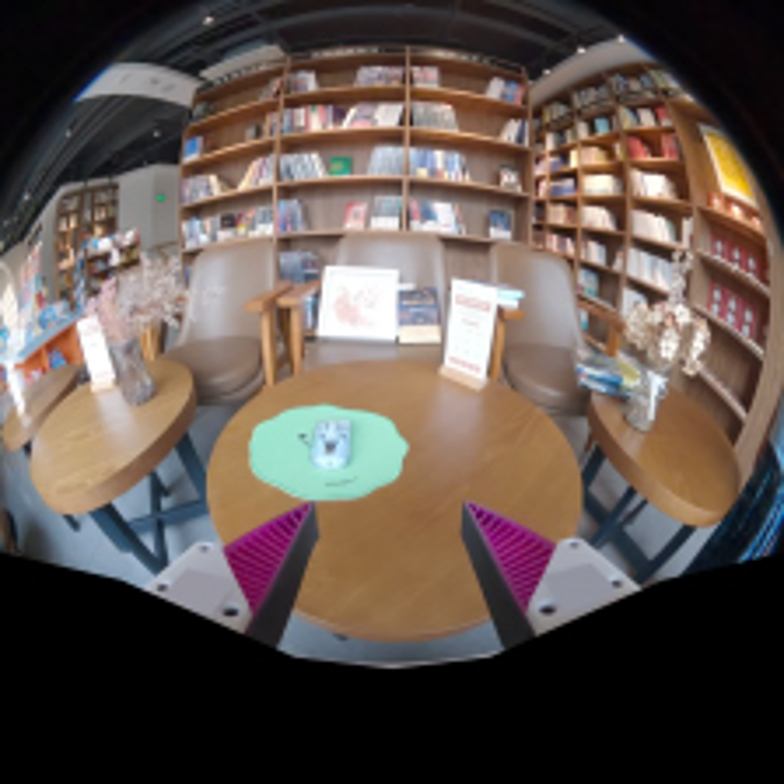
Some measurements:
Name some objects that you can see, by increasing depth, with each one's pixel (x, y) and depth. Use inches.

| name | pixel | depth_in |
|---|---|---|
| round wooden side table | [393, 561] | 12.0 |
| green mouse pad | [278, 449] | 17.9 |
| light blue computer mouse | [330, 439] | 18.3 |
| glass vase | [642, 404] | 19.4 |
| white sign with stand | [474, 306] | 23.3 |
| dark book | [418, 309] | 44.7 |
| white framed picture | [358, 302] | 44.9 |
| brown leather chair | [540, 348] | 45.9 |
| brown leather chair | [414, 257] | 46.4 |
| brown leather chair | [229, 323] | 46.6 |

